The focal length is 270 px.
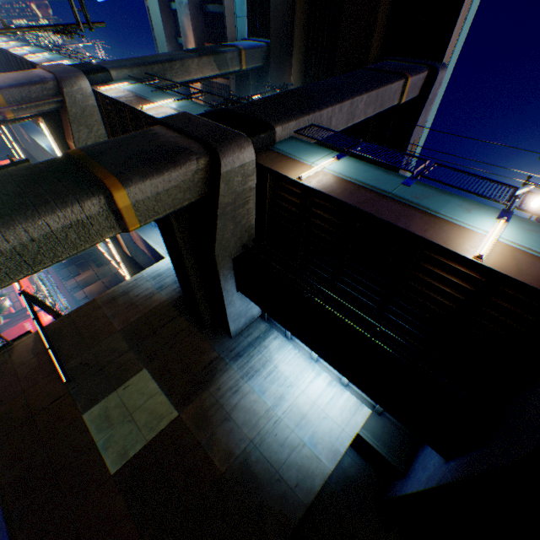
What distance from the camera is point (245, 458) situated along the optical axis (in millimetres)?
10773

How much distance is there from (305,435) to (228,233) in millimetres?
8944

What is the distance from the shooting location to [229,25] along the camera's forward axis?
994 inches

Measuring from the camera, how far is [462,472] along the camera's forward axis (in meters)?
6.68

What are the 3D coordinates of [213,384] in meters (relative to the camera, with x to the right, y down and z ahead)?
(-2.66, 5.42, 12.79)

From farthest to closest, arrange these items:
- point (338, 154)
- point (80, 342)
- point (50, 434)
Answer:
point (80, 342) → point (50, 434) → point (338, 154)

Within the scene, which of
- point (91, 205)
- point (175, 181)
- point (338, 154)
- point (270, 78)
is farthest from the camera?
point (270, 78)

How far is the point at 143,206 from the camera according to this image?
7.59 m

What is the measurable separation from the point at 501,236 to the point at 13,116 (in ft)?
73.0

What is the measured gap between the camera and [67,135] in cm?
1698

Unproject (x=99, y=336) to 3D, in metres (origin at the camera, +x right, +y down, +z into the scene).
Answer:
(-9.17, 3.57, 14.56)

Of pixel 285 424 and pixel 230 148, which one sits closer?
pixel 230 148

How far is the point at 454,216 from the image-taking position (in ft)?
23.0

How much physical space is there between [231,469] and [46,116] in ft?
70.2

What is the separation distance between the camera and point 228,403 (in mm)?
12188

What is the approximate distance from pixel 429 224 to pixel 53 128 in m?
21.3

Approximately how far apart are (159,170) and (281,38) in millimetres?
21695

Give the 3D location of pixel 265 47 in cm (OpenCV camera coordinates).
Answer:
(-40, -1916, 2327)

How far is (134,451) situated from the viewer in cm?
1094

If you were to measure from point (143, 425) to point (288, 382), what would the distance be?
21.7ft

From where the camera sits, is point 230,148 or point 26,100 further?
point 26,100

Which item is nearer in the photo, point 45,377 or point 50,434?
point 50,434

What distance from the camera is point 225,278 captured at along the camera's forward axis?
1127cm
